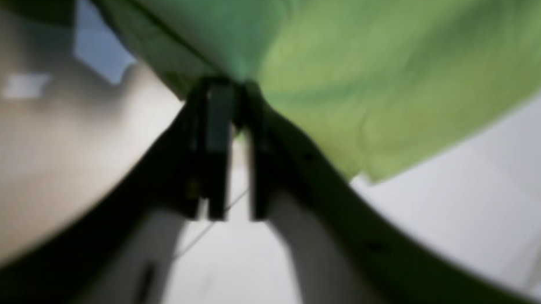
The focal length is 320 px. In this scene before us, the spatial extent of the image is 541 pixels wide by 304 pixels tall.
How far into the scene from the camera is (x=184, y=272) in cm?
18.8

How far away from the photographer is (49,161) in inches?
4.67

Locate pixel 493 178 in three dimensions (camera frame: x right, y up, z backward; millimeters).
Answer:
(182, -21, -288)

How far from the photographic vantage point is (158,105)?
12.5 cm

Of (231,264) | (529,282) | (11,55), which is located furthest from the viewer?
(529,282)

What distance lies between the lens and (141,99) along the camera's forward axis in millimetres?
122

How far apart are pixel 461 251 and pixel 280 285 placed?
20.6 centimetres

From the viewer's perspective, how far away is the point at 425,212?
0.268 m

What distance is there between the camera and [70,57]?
0.102m

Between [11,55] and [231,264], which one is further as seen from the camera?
[231,264]

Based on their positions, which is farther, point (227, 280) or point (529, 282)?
point (529, 282)

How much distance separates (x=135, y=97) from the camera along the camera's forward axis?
0.120 meters

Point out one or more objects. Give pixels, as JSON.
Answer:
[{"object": "t-shirt", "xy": [382, 39]}]

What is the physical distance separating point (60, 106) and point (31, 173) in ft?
0.104

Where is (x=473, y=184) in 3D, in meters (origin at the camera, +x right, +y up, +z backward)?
(0.160, -0.025, -0.278)

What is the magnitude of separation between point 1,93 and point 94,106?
31 millimetres

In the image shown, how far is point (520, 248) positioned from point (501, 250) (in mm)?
41

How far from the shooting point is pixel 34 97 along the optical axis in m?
0.106
